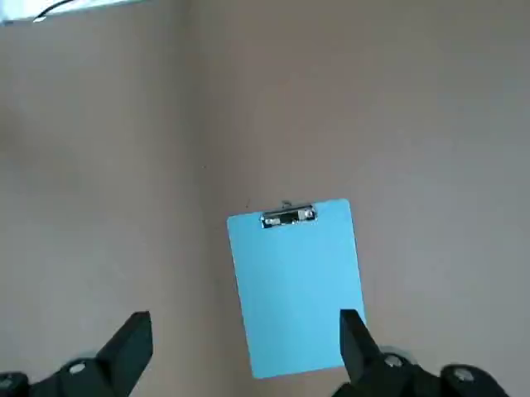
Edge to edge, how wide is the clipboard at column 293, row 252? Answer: About 0.219 m
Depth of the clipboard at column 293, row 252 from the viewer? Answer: About 0.577 m
